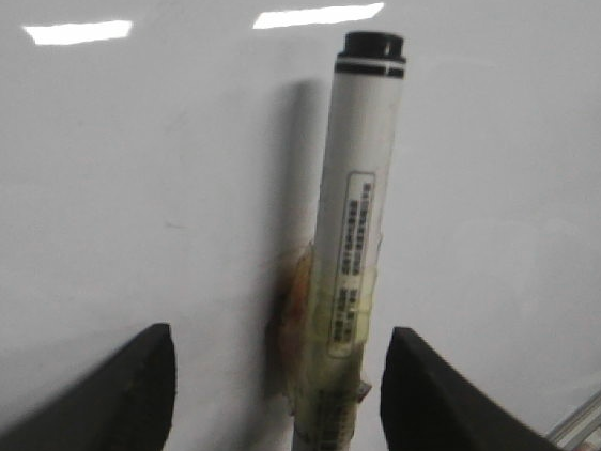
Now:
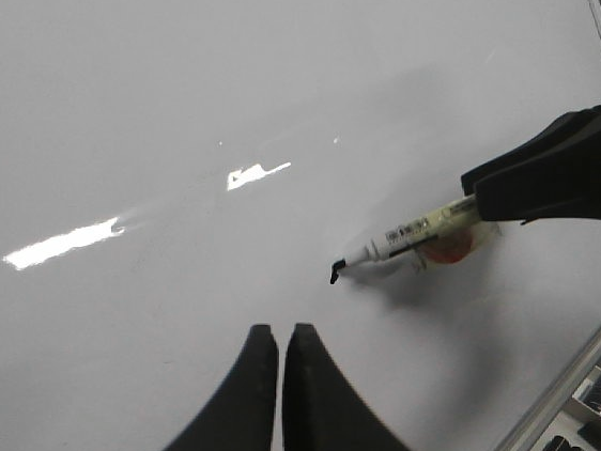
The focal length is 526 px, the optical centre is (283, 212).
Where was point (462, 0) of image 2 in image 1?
out of view
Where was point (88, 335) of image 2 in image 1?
[26, 126]
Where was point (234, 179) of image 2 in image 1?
out of view
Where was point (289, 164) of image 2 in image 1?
out of view
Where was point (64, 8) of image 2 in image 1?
out of view
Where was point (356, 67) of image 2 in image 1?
out of view
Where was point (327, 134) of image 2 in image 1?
out of view
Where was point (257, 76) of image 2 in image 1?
out of view
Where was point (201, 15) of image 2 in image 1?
out of view
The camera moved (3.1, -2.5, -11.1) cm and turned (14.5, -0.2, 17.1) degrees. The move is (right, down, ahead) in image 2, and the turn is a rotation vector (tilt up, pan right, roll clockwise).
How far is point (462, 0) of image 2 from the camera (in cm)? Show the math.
Same point in image 1: out of view, so can't triangulate
Depth by eye ≈ 38.7 cm
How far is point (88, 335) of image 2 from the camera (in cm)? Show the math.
Same point in image 1: (26, 126)
Lens distortion: small
Without the rotation = (26, 126) rotated by (-14.5, 0.2, -17.1) degrees = (32, 338)
Disparity in x = 32 - 88 = -56 px
Pixels from centre = 32 - 283 = -251 px
Depth = (focal length · move right - pixels from centre · move ahead) / disparity = (526 · 3.1 - (-251) · (-11.1)) / (-56) = (1630.6 - 2786.1) / (-56) = -1155.5 / (-56) = 20.6 cm
